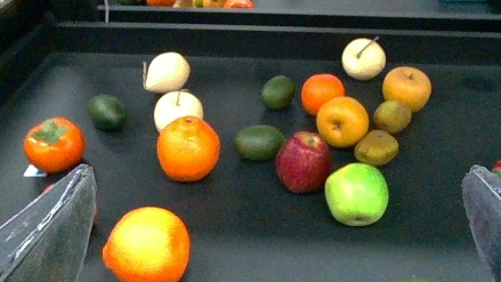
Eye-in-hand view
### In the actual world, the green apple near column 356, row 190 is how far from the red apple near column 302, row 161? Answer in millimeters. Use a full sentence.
Going straight from the green apple near column 356, row 190 to the red apple near column 302, row 161 covers 88 mm.

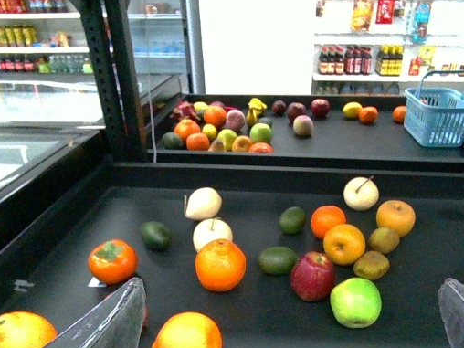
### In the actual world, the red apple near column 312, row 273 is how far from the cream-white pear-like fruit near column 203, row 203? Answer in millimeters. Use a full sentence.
Going straight from the red apple near column 312, row 273 to the cream-white pear-like fruit near column 203, row 203 covers 357 mm.

